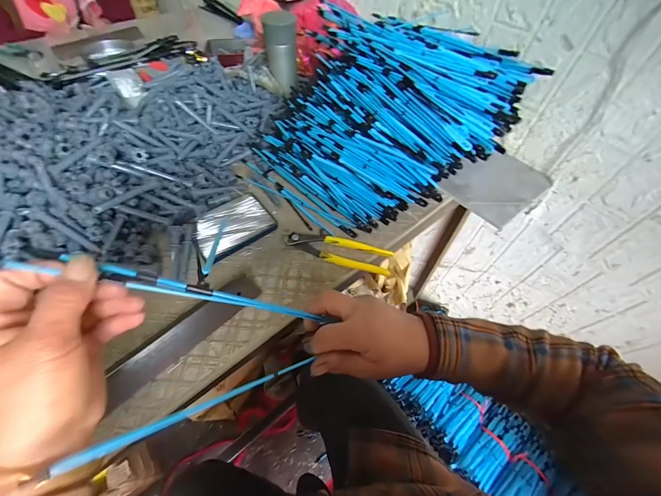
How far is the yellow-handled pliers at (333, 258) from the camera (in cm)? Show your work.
Edge pixels: (286, 243), (390, 272)
Real size across the view: about 16.6 cm
Size in the image = sqrt((390 - 286)^2 + (272 - 243)^2) = 108 px
Focal length: about 280 px
Distance = focal length * real size / size in the image = 280 * 16.6 / 108 = 43.0 cm
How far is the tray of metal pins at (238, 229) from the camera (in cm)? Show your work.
Edge pixels: (199, 247), (266, 209)
Real size across the view: about 12.7 cm
Size in the image = sqrt((266 - 199)^2 + (247 - 209)^2) = 77 px
Distance = focal length * real size / size in the image = 280 * 12.7 / 77 = 46.2 cm
